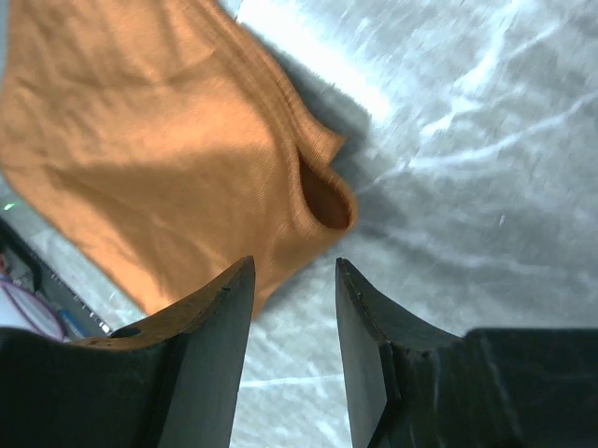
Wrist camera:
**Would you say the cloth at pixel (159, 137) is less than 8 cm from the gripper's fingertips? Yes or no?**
No

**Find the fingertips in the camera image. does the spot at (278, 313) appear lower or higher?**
Lower

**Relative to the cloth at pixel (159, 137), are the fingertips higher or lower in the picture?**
Lower

